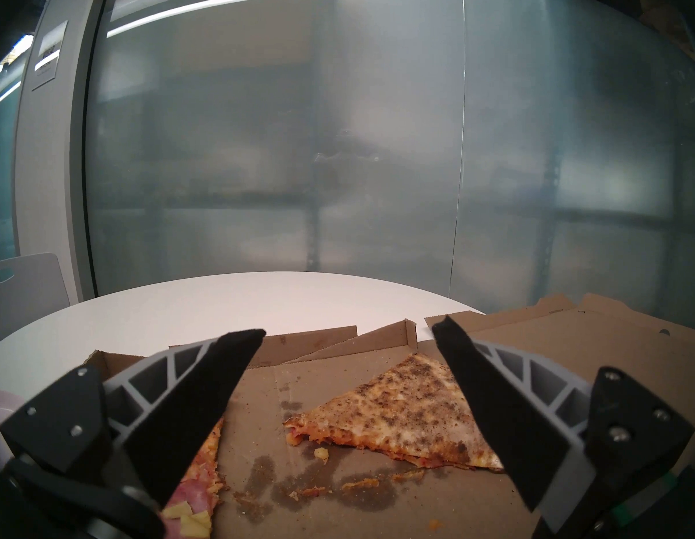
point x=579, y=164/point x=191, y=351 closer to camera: point x=191, y=351
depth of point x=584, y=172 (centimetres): 74.2
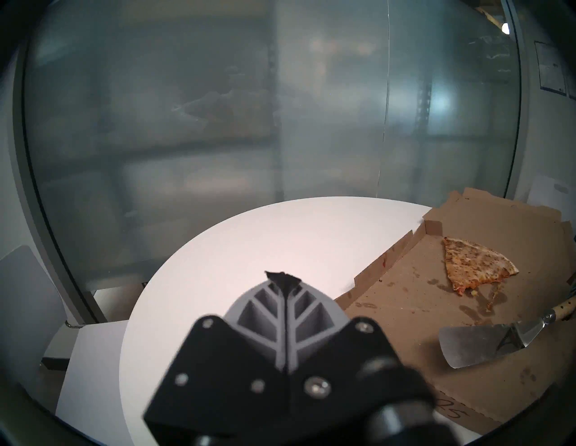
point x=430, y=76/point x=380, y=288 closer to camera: point x=380, y=288
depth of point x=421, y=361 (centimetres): 25.8
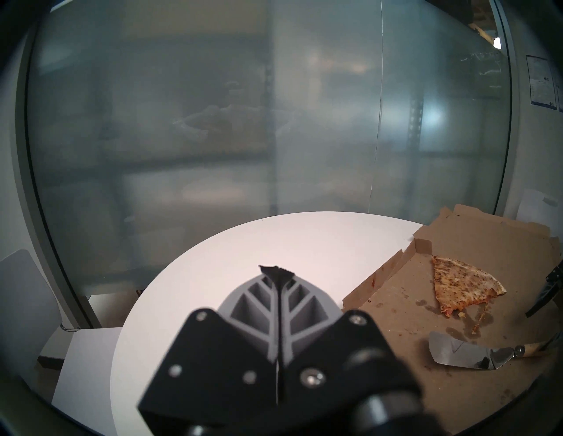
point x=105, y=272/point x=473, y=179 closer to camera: point x=105, y=272
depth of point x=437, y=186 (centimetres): 111.6
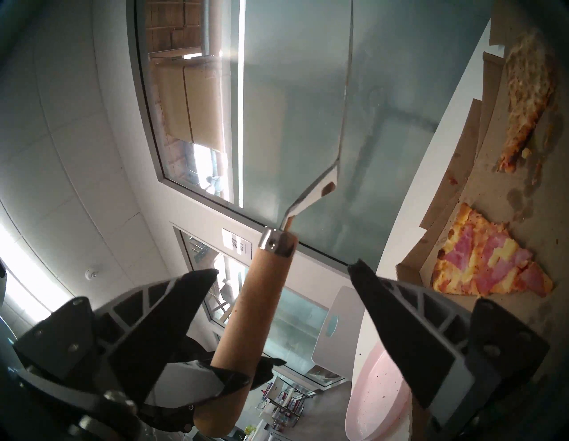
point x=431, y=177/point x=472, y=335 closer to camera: point x=472, y=335
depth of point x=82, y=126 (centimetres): 151.7
